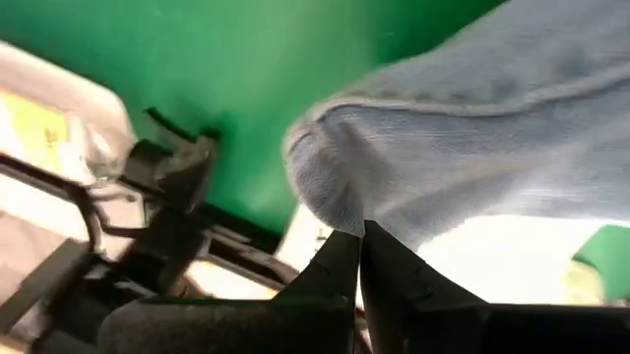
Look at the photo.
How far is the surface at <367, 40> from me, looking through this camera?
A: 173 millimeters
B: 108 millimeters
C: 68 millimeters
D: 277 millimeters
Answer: A
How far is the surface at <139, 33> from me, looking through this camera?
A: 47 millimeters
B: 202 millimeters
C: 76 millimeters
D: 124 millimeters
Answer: B
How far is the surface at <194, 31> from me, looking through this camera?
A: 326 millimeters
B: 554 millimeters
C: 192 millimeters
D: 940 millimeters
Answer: C
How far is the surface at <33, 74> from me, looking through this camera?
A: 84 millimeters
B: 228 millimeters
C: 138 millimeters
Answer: B
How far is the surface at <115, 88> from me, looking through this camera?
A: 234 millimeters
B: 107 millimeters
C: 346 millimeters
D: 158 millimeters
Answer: A
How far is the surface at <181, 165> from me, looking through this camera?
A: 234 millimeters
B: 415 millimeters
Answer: A
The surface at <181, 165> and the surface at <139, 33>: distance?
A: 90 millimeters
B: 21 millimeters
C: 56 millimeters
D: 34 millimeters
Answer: A
